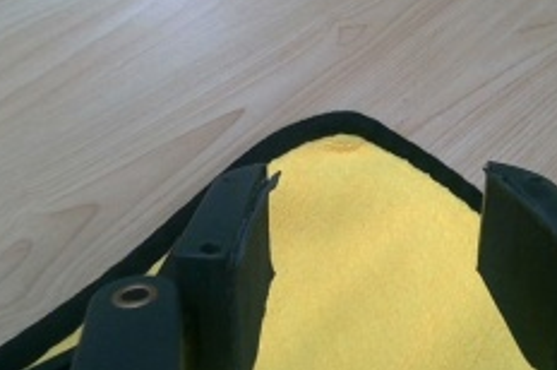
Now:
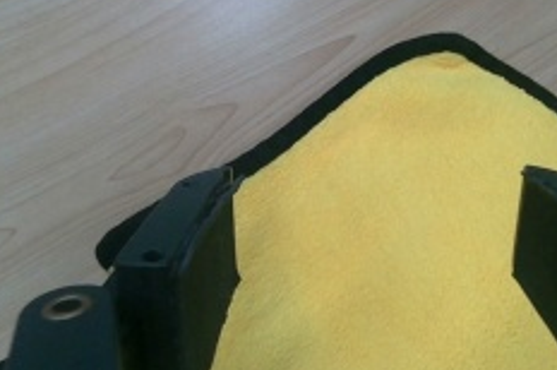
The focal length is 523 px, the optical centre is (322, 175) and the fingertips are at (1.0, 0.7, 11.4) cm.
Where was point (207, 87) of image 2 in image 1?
[64, 184]
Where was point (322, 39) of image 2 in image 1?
[207, 115]
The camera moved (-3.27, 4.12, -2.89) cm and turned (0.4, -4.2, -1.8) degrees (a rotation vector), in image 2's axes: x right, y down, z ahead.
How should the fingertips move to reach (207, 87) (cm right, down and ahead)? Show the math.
Match in image 1: (64, 184)
Lens distortion: small
Without the rotation = (64, 184) rotated by (-0.4, 4.2, 1.8) degrees = (110, 180)
Parallax in x = 110 − 207 = -97 px
Pixels from centre = 110 − 322 = -212 px
Depth = (focal length × move right − pixels from centre × move ahead) / parallax = (523 × (-3.27) − (-212) × (-2.89)) / (-97) = (-1710.21 − 612.68) / (-97) = -2322.89 / (-97) = 23.9 cm
Right of the camera = (x − centre x) × depth / focal length = (207 − 322) × 23.9 / 523 = -5.3 cm
Down from the camera = (y − centre y) × depth / focal length = (87 − 175) × 23.9 / 523 = -4.0 cm
Offset = (right, down, depth) − fingertips = (-5.3, -4.0, 23.9) − (1.0, 0.7, 11.4) = (-6.3, -4.7, 12.5) cm
Would the fingertips close on that exact spot? no
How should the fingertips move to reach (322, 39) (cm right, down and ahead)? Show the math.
Match in image 1: (207, 115)
Lens distortion: small
Without the rotation = (207, 115) rotated by (-0.4, 4.2, 1.8) degrees = (249, 117)
Parallax in y = 117 − 39 = 78 px
Pixels from centre = 117 − 175 = -58 px
Depth = (focal length × move down − pixels from centre × move ahead) / parallax = (523 × 4.12 − (-58) × (-2.89)) / 78 = (2154.76 − 167.62) / 78 = 1987.14 / 78 = 25.5 cm
Right of the camera = (x − centre x) × depth / focal length = (322 − 322) × 25.5 / 523 = 0.0 cm
Down from the camera = (y − centre y) × depth / focal length = (39 − 175) × 25.5 / 523 = -6.6 cm
Offset = (right, down, depth) − fingertips = (0.0, -6.6, 25.5) − (1.0, 0.7, 11.4) = (-1.0, -7.3, 14.1) cm
Would the fingertips close on that exact spot? no
